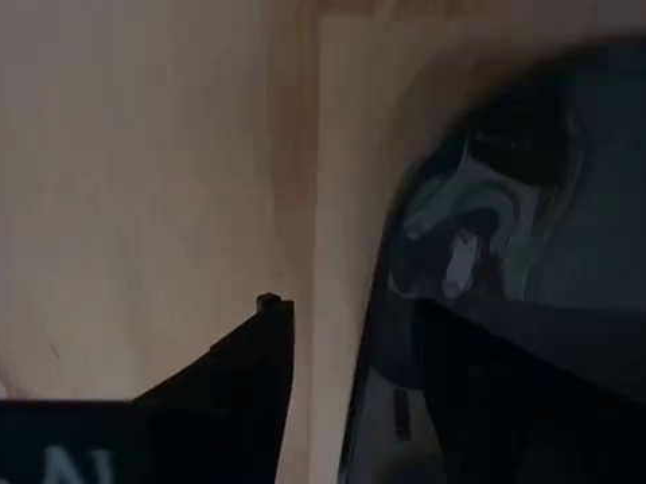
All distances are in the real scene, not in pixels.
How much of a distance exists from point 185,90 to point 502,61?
94 mm

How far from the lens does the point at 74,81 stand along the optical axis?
0.13 m

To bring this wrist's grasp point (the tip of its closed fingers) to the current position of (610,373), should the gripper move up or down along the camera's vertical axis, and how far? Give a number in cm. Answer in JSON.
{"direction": "down", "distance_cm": 3.3}

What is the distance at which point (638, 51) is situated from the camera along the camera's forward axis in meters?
0.12

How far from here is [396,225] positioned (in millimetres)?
151

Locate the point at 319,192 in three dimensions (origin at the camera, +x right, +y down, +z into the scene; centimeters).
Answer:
(-0.1, -1.6, 14.6)

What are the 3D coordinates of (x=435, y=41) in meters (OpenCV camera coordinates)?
(0.032, -0.057, 0.123)

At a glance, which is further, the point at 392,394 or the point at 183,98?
the point at 392,394

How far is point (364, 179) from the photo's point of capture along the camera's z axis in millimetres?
143

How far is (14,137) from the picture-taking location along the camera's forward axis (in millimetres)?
140

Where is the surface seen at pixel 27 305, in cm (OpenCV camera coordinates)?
(-11.9, 2.6, 17.3)

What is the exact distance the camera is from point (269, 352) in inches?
2.91

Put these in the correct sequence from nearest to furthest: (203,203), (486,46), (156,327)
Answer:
1. (486,46)
2. (203,203)
3. (156,327)

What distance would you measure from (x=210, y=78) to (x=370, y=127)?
0.165 ft

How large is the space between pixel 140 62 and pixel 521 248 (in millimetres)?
137

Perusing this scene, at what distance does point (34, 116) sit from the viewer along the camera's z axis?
0.449 feet

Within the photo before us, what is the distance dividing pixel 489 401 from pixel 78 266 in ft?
0.50

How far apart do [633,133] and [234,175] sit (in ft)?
0.41

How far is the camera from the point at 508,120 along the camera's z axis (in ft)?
0.44

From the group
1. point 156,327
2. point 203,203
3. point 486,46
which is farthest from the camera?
point 156,327

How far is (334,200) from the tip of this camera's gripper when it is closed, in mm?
51

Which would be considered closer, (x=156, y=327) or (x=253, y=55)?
(x=253, y=55)

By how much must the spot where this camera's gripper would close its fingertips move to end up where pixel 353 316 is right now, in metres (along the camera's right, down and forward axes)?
(0.002, 0.009, 0.060)

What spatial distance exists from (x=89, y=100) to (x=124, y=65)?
1.7 centimetres

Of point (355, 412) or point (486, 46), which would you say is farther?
point (355, 412)

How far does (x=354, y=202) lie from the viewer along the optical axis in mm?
147

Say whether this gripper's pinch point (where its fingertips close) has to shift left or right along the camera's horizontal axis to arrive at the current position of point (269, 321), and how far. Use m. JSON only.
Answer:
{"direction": "left", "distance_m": 0.020}
